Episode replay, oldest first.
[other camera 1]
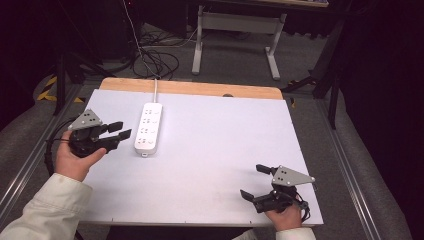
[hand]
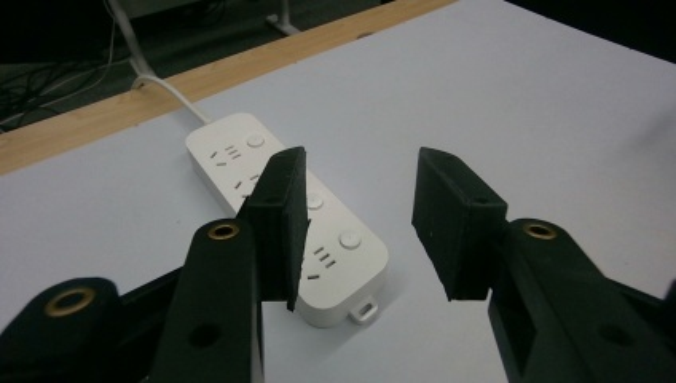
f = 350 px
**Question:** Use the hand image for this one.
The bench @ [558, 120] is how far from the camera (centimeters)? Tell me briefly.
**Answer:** The camera is separated from the bench @ [558, 120] by 38.3 cm.

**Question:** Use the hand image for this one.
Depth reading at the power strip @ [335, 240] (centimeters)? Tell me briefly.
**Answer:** From the lens, the power strip @ [335, 240] is about 24.1 cm away.

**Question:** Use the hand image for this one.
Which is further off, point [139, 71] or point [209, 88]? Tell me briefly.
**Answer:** Between point [139, 71] and point [209, 88], the one lying at greater depth is point [139, 71].

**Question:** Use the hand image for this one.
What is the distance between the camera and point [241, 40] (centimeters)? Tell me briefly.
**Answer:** Point [241, 40] sits 177.8 cm from the camera.

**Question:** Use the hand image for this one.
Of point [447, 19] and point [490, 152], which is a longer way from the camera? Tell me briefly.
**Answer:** Between point [490, 152] and point [447, 19], the one that lies farther from the camera is point [447, 19].

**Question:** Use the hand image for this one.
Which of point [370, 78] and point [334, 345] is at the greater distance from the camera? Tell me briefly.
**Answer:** Of the two, point [370, 78] and point [334, 345], the farther is point [370, 78].

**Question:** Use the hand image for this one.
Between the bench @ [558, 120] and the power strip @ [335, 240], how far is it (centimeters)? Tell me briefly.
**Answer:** A string stretched from the power strip @ [335, 240] to the bench @ [558, 120] would measure 30.8 cm.

